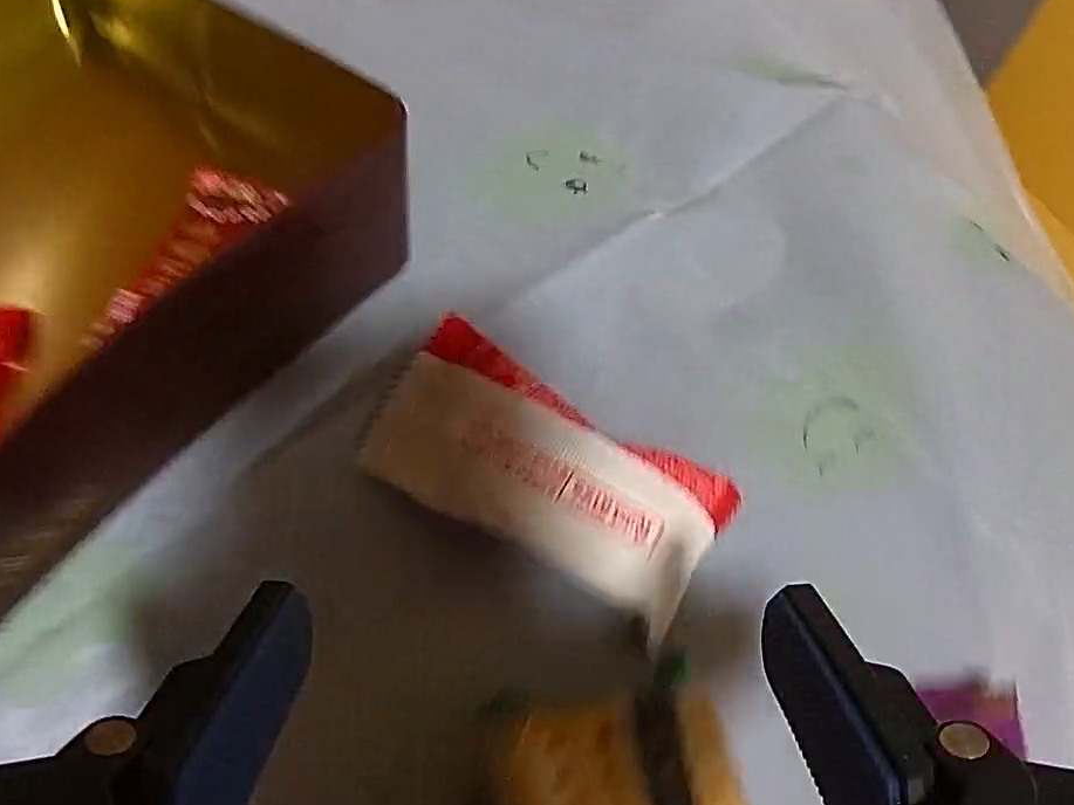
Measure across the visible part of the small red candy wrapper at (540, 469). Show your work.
Physical size: about 8.8 cm
Endpoints: (395, 383), (696, 561)
Size in the image = sqrt((696 - 395)^2 + (561 - 383)^2) = 350 px
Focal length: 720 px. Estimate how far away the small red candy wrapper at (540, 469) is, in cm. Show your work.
Depth = focal length * physical size / size in the image = 720 * 8.8 / 350 = 18.1 cm
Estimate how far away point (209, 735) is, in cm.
7.3
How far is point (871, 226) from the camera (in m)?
0.253
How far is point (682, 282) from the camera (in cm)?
22.4
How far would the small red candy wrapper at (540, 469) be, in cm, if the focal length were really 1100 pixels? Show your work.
Depth = focal length * physical size / size in the image = 1100 * 8.8 / 350 = 27.7 cm
